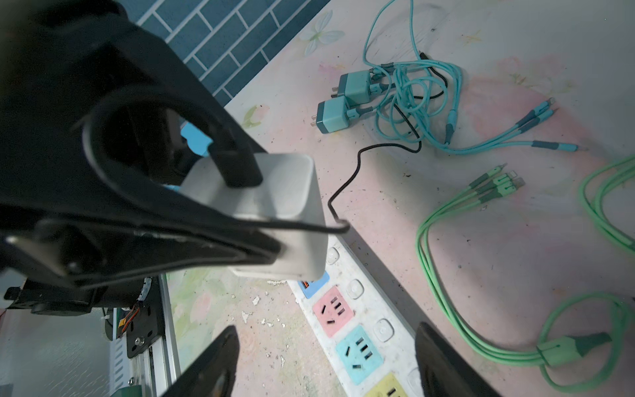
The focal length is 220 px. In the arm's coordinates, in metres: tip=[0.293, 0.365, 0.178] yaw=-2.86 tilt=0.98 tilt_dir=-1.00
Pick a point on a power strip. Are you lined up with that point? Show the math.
Power strip: at (389, 332)
Spot straight below the gripper: (377, 330)
Gap right in the picture ≈ 0.010 m
Gap up in the picture ≈ -0.002 m
Picture right, in the arm's axes = (cos(yaw), sin(yaw)) = (cos(-2.86), sin(-2.86)) = (-0.961, -0.278)
Picture up, in the arm's axes = (-sin(yaw), cos(yaw)) = (0.278, -0.961)
Move = gap right × picture right + gap up × picture up = 0.010 × (-0.961, -0.278) + (-0.002) × (0.278, -0.961) = (-0.010, -0.001) m
Goal = tip + move = (0.293, 0.365) + (-0.010, -0.001) = (0.283, 0.364) m
Distance to move = √((-0.010)² + (-0.001)²) = 0.010 m
Lined up (within 0.02 m)? 0.010 < 0.02, so yes
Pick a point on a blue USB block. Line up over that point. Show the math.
Blue USB block: at (309, 288)
Spot straight below the gripper: (377, 330)
Gap right in the picture ≈ -0.069 m
Gap up in the picture ≈ 0.038 m
Picture right, in the arm's axes = (cos(yaw), sin(yaw)) = (cos(-2.86), sin(-2.86)) = (-0.961, -0.278)
Picture up, in the arm's axes = (-sin(yaw), cos(yaw)) = (0.278, -0.961)
Move = gap right × picture right + gap up × picture up = -0.069 × (-0.961, -0.278) + 0.038 × (0.278, -0.961) = (0.077, -0.017) m
Goal = tip + move = (0.293, 0.365) + (0.077, -0.017) = (0.370, 0.348) m
Distance to move = √(0.077² + (-0.017)²) = 0.079 m
Lined up to begin with (within 0.02 m)? 0.079 ≥ 0.02, so no
